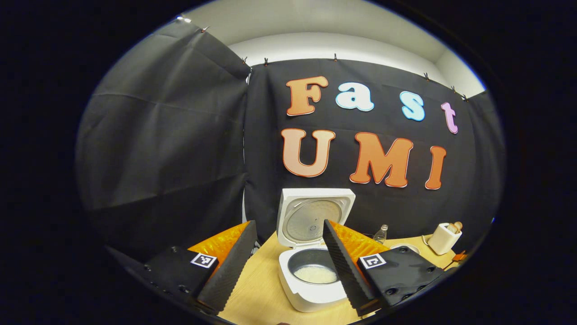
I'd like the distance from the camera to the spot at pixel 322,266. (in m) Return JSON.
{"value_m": 0.422}
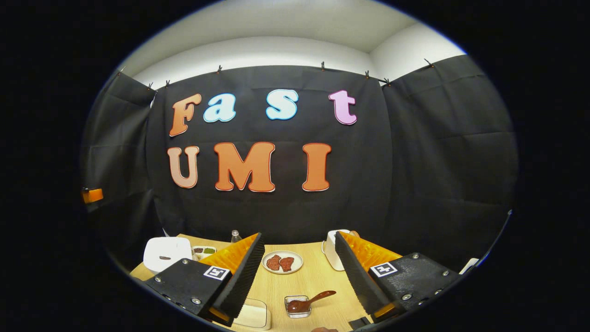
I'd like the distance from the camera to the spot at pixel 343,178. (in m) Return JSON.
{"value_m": 0.837}
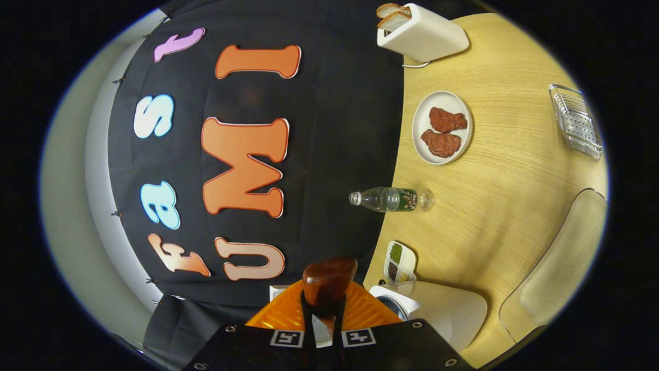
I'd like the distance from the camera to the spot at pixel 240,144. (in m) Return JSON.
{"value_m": 0.550}
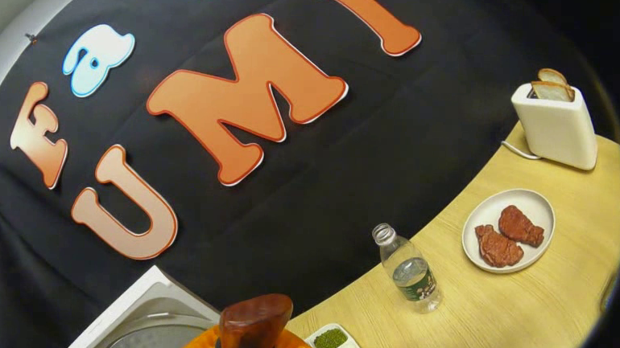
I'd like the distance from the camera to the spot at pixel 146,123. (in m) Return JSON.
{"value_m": 0.476}
